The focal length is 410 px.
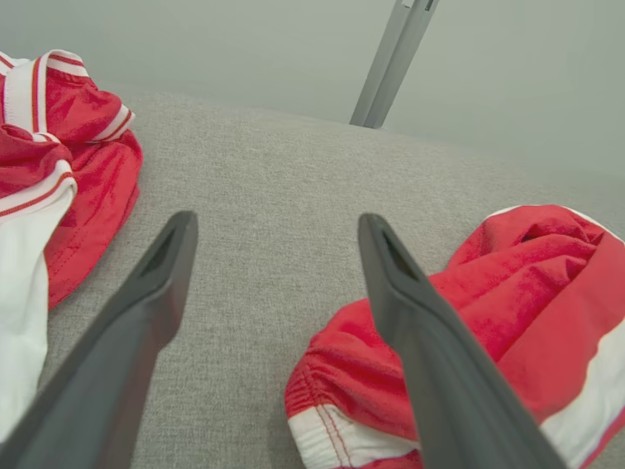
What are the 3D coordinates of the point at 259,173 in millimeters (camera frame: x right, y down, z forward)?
(-42, -50, 321)

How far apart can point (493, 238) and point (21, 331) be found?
288mm

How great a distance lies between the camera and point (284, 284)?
0.798 ft

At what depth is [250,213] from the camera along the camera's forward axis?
28.0 centimetres

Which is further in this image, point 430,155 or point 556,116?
point 556,116

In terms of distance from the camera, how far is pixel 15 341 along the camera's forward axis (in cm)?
16.0

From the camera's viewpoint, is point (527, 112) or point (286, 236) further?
point (527, 112)

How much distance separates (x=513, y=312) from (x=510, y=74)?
745 mm

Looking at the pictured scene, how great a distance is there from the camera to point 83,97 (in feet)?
0.800

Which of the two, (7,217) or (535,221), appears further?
(535,221)

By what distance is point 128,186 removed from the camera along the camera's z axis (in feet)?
0.782

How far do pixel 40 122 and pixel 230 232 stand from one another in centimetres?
13.7

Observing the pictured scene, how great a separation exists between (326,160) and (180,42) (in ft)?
1.426

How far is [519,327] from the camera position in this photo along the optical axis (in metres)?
0.200

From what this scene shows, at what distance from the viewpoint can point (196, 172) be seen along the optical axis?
29.7 cm

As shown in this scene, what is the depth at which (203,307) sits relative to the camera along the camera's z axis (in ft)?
0.703

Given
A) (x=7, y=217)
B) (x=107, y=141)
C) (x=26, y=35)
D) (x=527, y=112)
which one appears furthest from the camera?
(x=527, y=112)

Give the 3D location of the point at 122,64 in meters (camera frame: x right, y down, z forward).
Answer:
(-0.325, -0.295, 0.641)

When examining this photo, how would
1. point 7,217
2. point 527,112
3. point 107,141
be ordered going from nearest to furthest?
point 7,217 → point 107,141 → point 527,112

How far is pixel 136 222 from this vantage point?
241mm

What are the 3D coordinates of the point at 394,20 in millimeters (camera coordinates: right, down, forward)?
(143, -370, 689)

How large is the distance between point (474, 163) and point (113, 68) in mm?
587

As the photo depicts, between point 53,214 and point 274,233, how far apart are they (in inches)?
5.33
